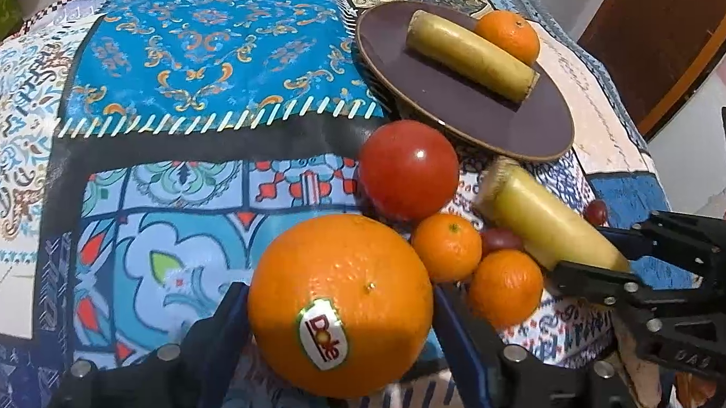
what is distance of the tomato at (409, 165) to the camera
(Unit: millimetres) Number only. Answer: 141
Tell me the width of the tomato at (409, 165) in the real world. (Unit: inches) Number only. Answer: 1.9
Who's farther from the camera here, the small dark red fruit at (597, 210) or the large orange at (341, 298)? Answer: small dark red fruit
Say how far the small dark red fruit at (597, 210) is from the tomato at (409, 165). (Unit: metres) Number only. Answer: 0.165
